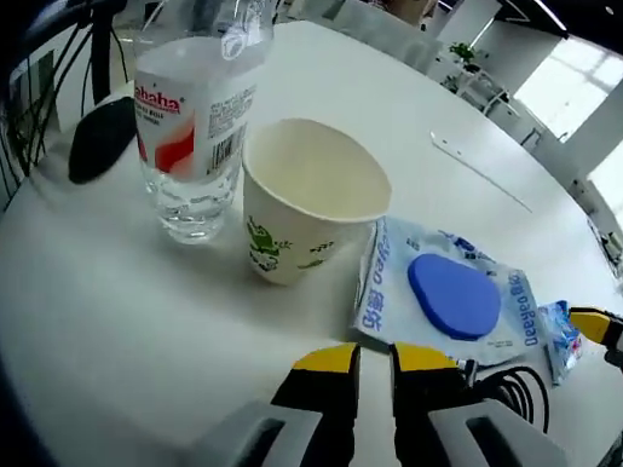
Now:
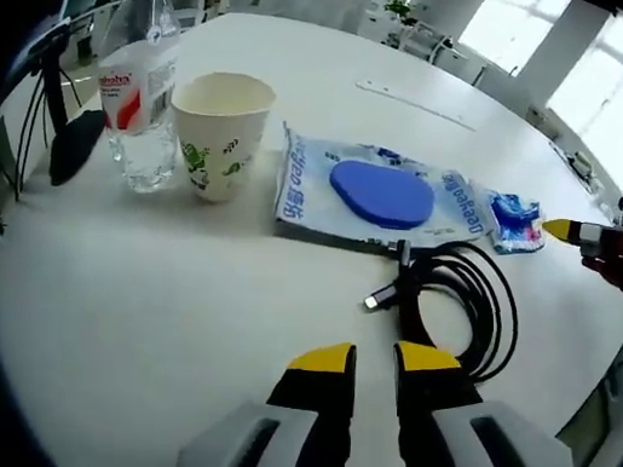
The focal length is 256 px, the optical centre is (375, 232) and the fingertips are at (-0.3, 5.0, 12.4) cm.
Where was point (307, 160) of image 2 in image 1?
[390, 249]
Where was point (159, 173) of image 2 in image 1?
[206, 224]
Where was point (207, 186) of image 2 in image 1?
[272, 271]
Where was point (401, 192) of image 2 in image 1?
[472, 297]
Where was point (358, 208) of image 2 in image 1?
[432, 314]
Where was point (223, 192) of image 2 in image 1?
[289, 278]
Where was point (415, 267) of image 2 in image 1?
[476, 387]
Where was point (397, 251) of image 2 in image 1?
[465, 371]
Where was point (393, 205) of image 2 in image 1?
[465, 313]
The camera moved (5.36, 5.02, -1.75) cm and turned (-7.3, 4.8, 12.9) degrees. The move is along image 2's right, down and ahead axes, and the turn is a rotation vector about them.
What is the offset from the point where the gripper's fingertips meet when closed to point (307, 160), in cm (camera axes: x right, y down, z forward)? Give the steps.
Match in image 1: (390, 249)
Lens distortion: small
Without the rotation = (390, 249) rotated by (7.3, -4.8, -12.9) degrees = (368, 215)
Disparity in x = 368 - 307 = 61 px
Pixels from centre = 368 - 375 = -7 px
Depth = (focal length * move right - pixels from centre * move ahead) / disparity = (256 * 5.36 - (-7) * (-1.75)) / 61 = (1372.16 - 12.25) / 61 = 1359.91 / 61 = 22.3 cm
Right of the camera ≈ -6.2 cm
Down from the camera ≈ -6.6 cm
From the fingertips = (right, down, depth) - fingertips = (-6.2, -6.6, 22.3) - (-0.3, 5.0, 12.4) = (-5.9, -11.6, 9.9) cm
Between the fingers? no
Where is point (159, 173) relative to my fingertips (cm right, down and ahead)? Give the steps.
Match in image 1: (206, 224)
Lens distortion: too large to triangulate
Depth ≈ 13.9 cm
Right of the camera ≈ -16.4 cm
Down from the camera ≈ -4.5 cm
From the fingertips = (right, down, depth) - fingertips = (-16.4, -4.5, 13.9) - (-0.3, 5.0, 12.4) = (-16.1, -9.5, 1.5) cm
Between the fingers? no
